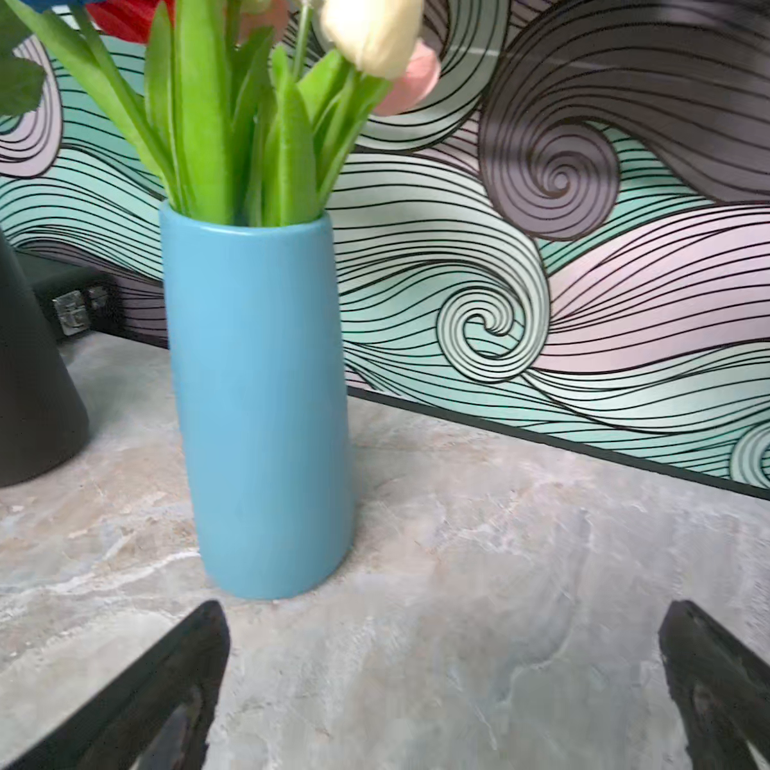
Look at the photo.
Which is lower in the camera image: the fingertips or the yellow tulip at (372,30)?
the fingertips
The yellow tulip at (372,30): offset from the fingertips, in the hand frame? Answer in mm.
left 25 mm, up 123 mm, forward 125 mm
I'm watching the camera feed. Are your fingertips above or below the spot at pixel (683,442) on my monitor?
below
